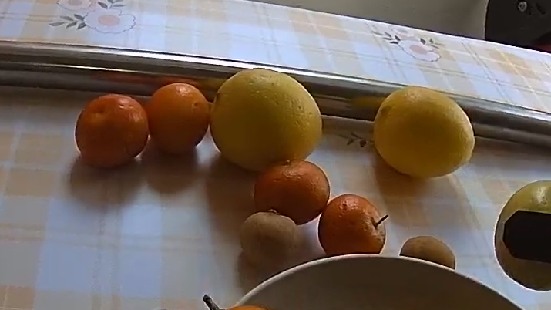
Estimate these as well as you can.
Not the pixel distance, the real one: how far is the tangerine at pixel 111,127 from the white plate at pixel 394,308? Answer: Somewhere around 16.3 centimeters.
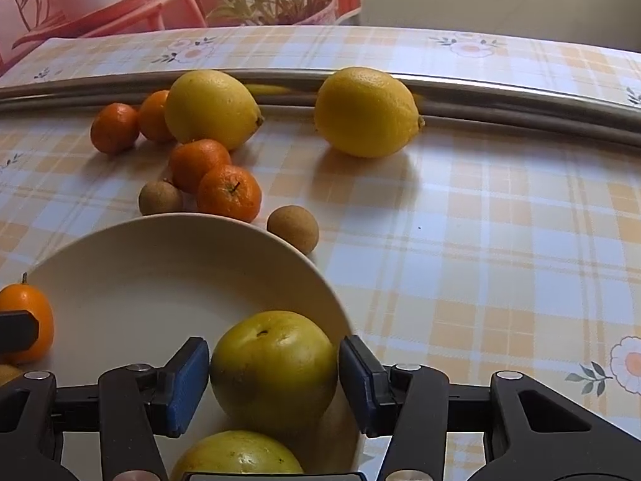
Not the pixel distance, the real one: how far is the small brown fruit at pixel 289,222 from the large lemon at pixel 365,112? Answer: Somewhere around 7.9 centimeters.
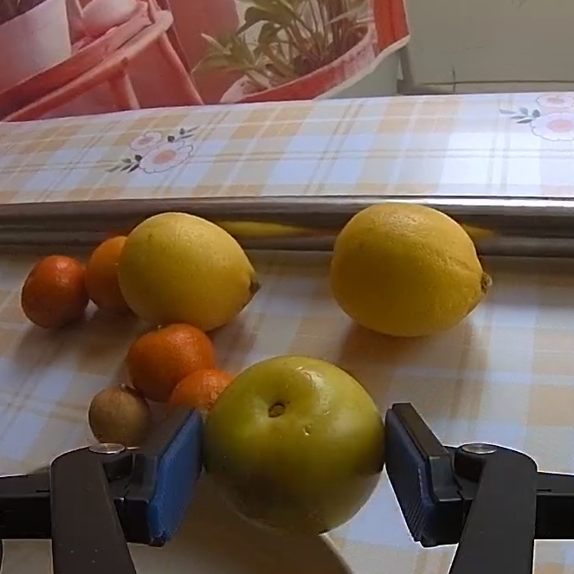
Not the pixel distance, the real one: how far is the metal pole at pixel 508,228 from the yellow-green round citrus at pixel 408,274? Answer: Somewhere around 6.6 centimeters.
